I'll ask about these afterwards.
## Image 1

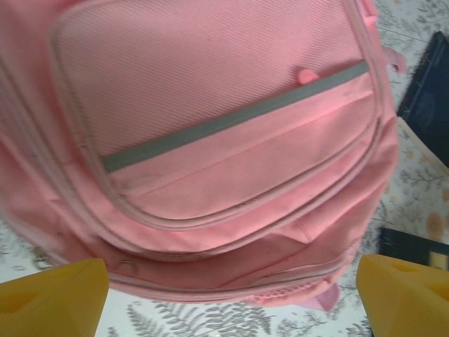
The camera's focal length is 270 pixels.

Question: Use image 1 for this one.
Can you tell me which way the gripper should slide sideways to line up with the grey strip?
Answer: left

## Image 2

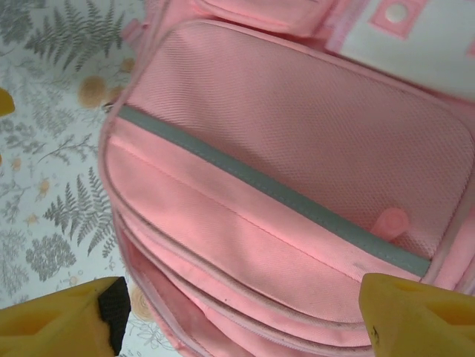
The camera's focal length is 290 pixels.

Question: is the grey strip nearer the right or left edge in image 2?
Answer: right

